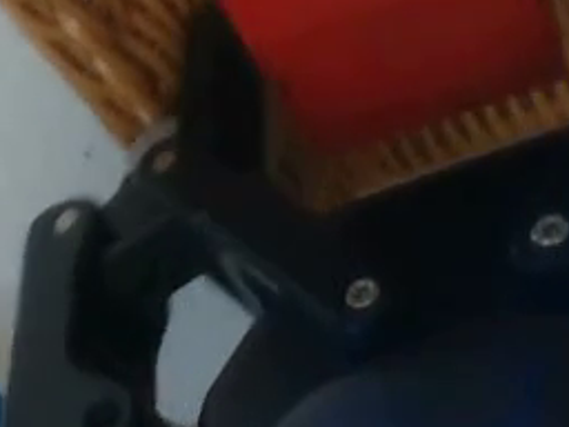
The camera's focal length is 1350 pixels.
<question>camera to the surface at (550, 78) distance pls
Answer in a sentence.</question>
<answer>In camera coordinates, the surface at (550, 78) has a depth of 24.5 centimetres.</answer>
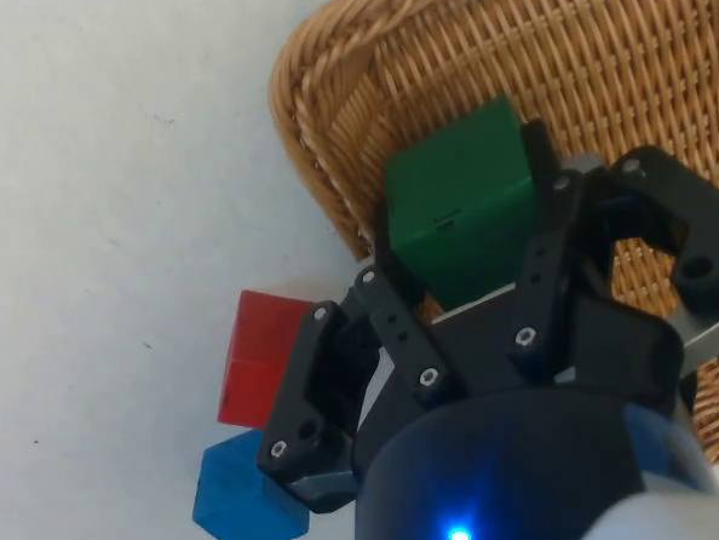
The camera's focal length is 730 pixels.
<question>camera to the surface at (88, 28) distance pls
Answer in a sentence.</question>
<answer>In camera coordinates, the surface at (88, 28) has a depth of 29.5 centimetres.</answer>
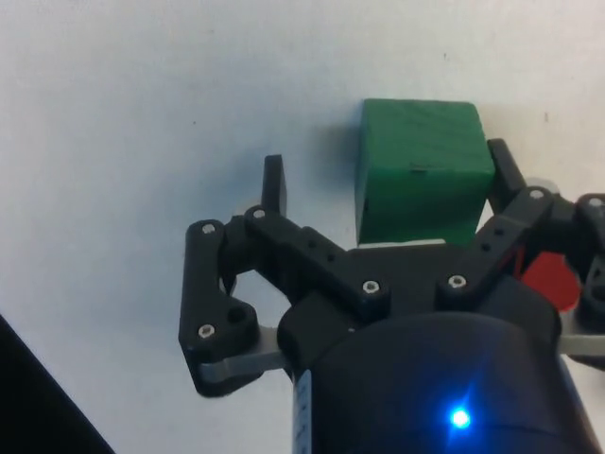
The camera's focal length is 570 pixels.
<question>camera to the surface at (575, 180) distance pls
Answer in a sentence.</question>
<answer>In camera coordinates, the surface at (575, 180) has a depth of 28.4 centimetres.</answer>
